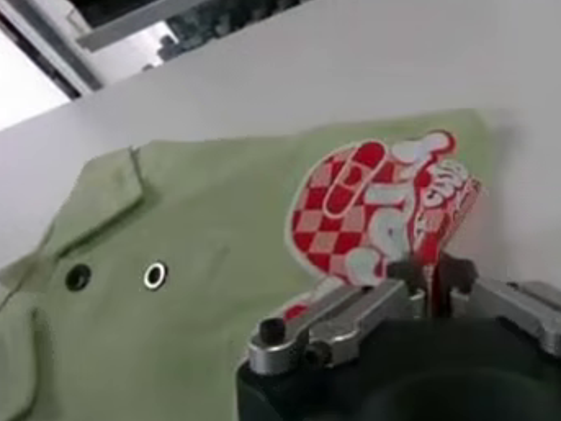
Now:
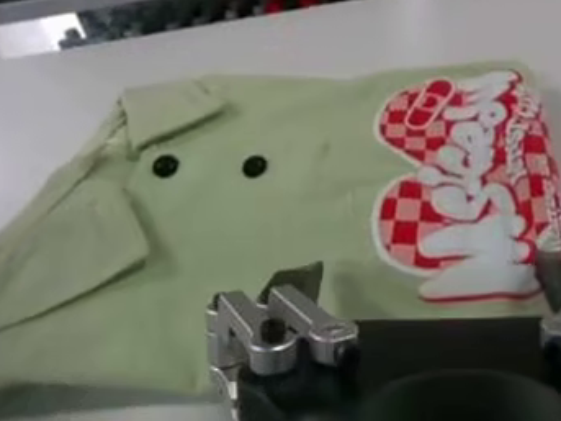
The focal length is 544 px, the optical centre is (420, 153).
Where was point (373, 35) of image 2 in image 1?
out of view
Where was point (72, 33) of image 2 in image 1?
[167, 41]
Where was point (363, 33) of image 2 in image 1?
out of view
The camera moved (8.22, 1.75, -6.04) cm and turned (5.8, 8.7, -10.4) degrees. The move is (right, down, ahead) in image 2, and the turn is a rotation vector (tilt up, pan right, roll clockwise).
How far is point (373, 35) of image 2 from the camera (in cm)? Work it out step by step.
Match in image 1: out of view, so can't triangulate
Estimated depth ≈ 46.8 cm
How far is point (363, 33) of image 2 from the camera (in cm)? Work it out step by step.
Match in image 1: out of view, so can't triangulate
Estimated depth ≈ 47.5 cm
